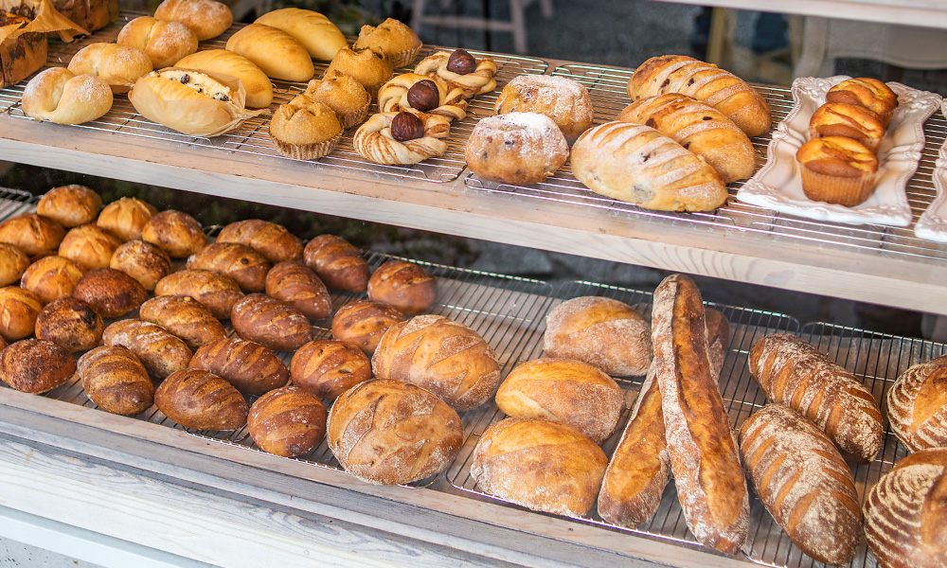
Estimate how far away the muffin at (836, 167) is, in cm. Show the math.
Edges: (796, 160), (878, 160)
True size ~ 15.9 cm
Size in the image = 878 - 796 = 82 px
Focal length ~ 750 px
Distance = focal length * true size / size in the image = 750 * 15.9 / 82 = 145.4 cm
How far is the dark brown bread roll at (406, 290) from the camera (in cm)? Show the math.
Edges: (367, 287), (436, 287)
True size ~ 21.3 cm
Size in the image = 436 - 367 = 69 px
Distance = focal length * true size / size in the image = 750 * 21.3 / 69 = 231.5 cm
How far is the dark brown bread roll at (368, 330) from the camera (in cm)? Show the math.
Edges: (332, 332), (404, 317)
True size ~ 21.6 cm
Size in the image = sqrt((404 - 332)**2 + (332 - 317)**2) = 74 px
Distance = focal length * true size / size in the image = 750 * 21.6 / 74 = 218.9 cm
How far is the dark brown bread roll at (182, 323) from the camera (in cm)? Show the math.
Edges: (153, 298), (221, 338)
True size ~ 23.4 cm
Size in the image = sqrt((221 - 153)**2 + (338 - 298)**2) = 79 px
Distance = focal length * true size / size in the image = 750 * 23.4 / 79 = 222.2 cm
